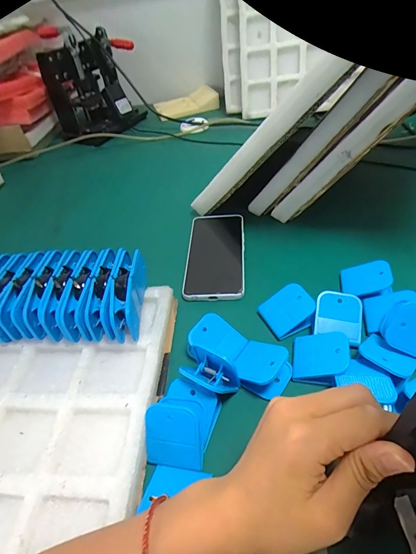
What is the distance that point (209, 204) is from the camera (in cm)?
52.9

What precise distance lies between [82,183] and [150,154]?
18.8 cm

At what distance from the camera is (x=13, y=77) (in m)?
0.77

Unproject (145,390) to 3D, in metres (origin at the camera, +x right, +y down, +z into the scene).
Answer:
(-0.057, 0.104, 0.306)

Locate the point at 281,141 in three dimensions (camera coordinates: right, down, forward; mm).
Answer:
(89, -165, 410)

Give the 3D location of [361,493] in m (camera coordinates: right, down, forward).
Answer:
(0.079, 0.111, 0.172)

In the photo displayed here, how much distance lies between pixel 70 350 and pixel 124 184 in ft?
1.72

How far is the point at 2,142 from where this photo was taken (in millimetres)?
728

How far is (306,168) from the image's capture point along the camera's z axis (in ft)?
1.47

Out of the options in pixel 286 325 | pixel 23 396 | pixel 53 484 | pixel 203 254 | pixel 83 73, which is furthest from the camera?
pixel 83 73

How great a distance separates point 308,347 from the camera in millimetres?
341

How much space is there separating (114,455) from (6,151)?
750mm

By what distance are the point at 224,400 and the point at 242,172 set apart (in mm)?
295

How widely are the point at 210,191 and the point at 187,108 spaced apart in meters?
0.58

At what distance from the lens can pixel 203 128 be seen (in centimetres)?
84.0

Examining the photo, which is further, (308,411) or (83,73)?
(83,73)

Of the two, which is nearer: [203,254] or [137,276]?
[137,276]

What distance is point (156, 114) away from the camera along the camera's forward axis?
0.94m

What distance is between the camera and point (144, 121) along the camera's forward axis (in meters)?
0.93

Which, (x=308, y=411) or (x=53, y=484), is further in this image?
(x=53, y=484)

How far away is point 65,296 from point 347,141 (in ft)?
1.18

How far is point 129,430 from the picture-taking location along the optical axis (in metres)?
0.28

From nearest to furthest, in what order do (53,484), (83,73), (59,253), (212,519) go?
(212,519), (53,484), (59,253), (83,73)
